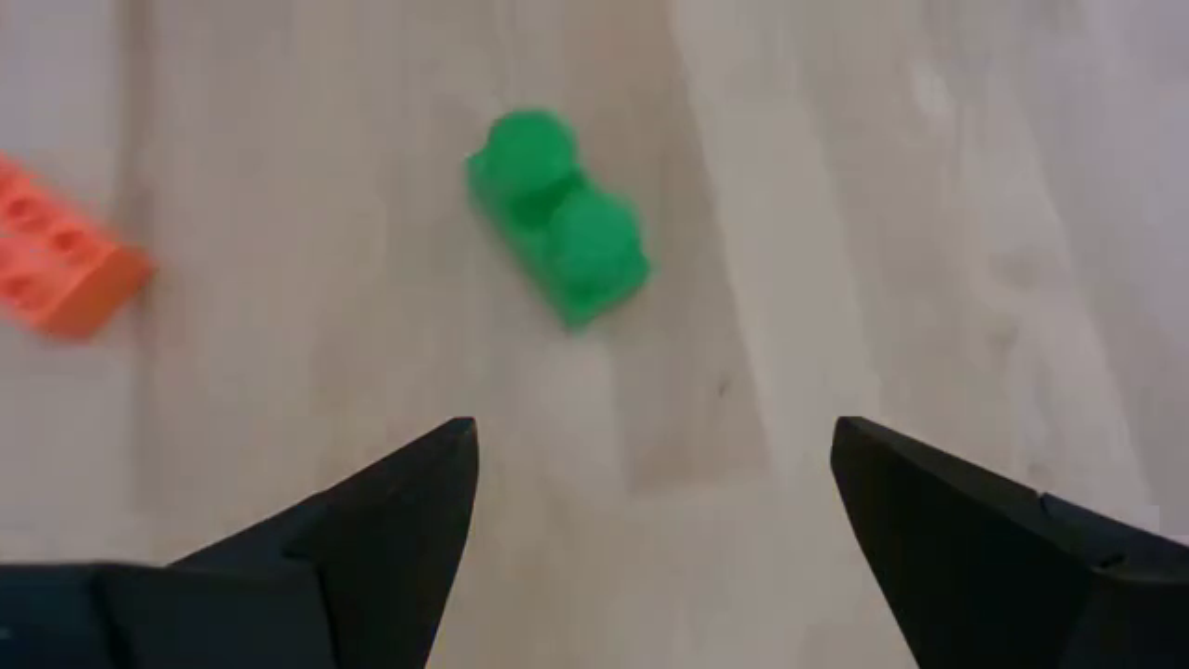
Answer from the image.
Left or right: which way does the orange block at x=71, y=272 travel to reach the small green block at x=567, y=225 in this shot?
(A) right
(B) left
(A) right
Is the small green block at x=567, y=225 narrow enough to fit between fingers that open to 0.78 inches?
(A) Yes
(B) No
(B) No
